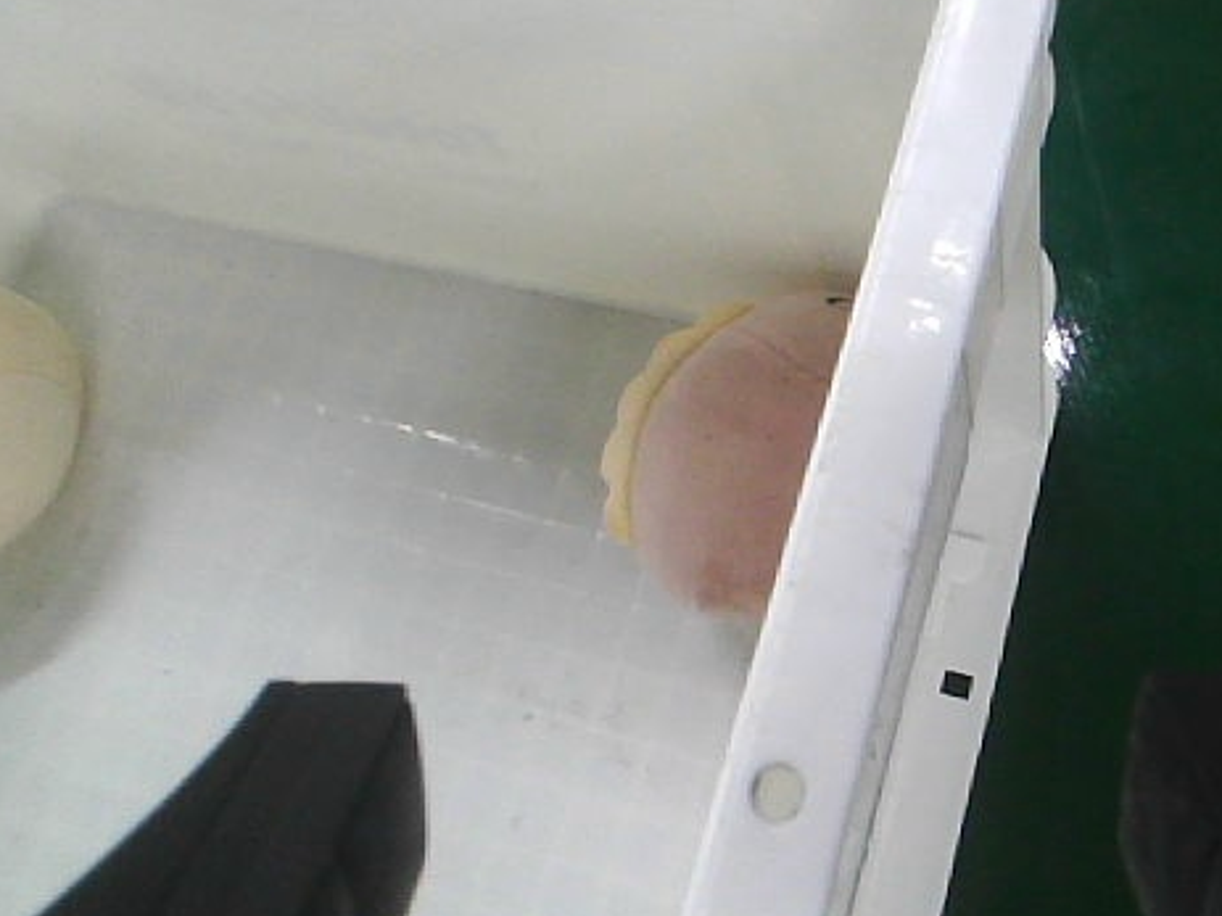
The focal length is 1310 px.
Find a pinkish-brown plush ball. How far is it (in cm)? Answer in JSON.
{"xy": [713, 436], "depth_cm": 31.2}
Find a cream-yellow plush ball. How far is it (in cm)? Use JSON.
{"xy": [3, 365], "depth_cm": 38.8}
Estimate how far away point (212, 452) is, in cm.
42.0
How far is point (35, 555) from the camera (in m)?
0.419
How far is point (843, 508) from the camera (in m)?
0.160
